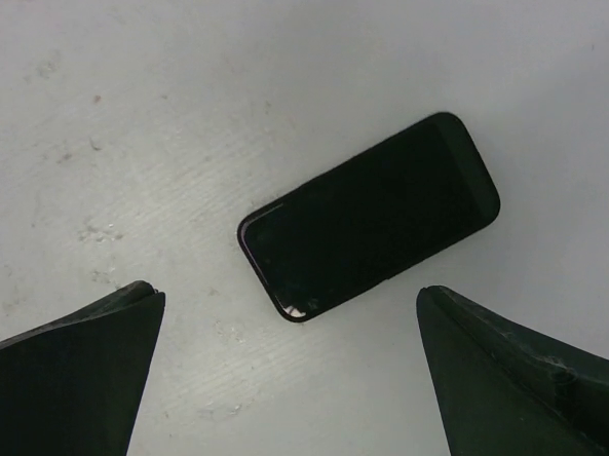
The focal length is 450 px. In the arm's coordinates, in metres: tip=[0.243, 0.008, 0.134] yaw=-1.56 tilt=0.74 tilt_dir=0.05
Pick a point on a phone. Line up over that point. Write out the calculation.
Phone: at (407, 197)
Spot straight below the gripper: (296, 237)
Error right in the image ≈ 0.066 m
Error up in the image ≈ 0.024 m
Image right, in the arm's axes = (cos(yaw), sin(yaw)) = (cos(-1.56), sin(-1.56)) = (0.011, -1.000)
Image up, in the arm's axes = (-sin(yaw), cos(yaw)) = (1.000, 0.011)
Move = error right × image right + error up × image up = 0.066 × (0.011, -1.000) + 0.024 × (1.000, 0.011) = (0.025, -0.066) m
Target = tip + move = (0.243, 0.008) + (0.025, -0.066) = (0.268, -0.058) m
Distance to move = √(0.025² + (-0.066)²) = 0.071 m
Lined up before the move (within 0.02 m)? 0.071 ≥ 0.02, so no
